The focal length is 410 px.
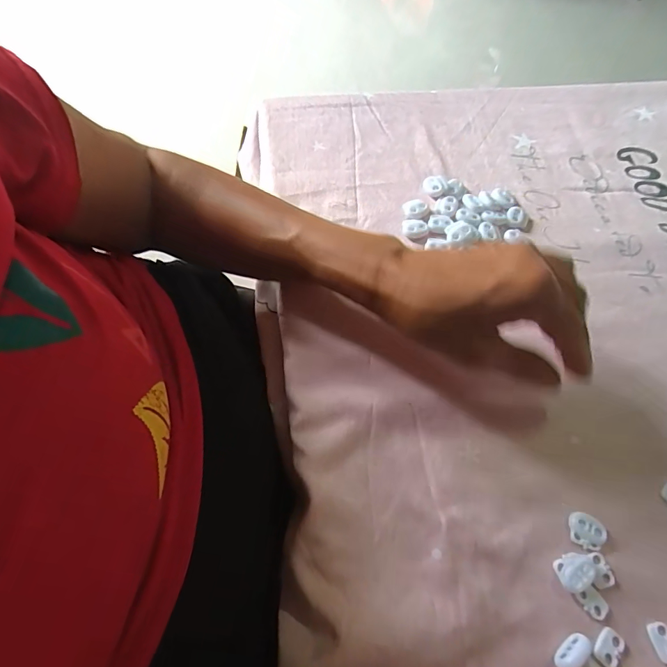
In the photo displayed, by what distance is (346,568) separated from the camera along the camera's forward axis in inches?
9.29

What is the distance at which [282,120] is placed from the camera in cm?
40.2

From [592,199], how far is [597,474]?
0.823ft

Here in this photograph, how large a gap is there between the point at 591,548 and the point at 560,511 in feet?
0.079

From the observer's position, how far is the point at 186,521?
0.202 m

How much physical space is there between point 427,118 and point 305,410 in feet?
1.049

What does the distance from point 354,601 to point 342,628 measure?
1.4 cm

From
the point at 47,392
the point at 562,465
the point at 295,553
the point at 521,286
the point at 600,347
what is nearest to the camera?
the point at 47,392

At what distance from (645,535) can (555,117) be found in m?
0.392

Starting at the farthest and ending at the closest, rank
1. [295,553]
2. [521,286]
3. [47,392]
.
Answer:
1. [295,553]
2. [521,286]
3. [47,392]

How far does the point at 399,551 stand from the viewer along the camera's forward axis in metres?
0.244

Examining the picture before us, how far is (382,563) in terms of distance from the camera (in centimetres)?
23.9

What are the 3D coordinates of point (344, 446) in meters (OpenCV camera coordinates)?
(0.007, 0.073, 0.267)

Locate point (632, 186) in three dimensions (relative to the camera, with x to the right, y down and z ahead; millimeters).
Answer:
(284, -139, 394)

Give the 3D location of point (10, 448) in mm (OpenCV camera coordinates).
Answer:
(-102, 36, 131)

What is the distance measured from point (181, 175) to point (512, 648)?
1.155 ft

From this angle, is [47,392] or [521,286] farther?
[521,286]

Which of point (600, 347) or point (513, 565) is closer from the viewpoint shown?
point (513, 565)

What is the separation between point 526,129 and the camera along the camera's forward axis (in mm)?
419

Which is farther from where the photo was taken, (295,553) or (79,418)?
(295,553)

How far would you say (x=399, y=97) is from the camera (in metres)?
0.425

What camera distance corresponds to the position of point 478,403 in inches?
11.24

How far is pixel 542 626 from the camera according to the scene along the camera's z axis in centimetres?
23.1
